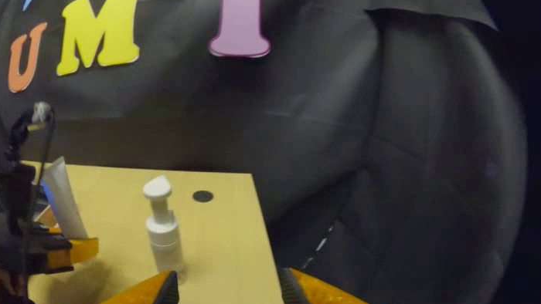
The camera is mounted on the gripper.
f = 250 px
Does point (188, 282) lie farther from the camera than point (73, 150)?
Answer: No.
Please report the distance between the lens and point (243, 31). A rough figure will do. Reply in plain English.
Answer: The range from the camera to point (243, 31) is 64 cm.
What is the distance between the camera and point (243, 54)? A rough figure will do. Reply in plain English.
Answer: The distance between the lens and point (243, 54) is 67 cm.
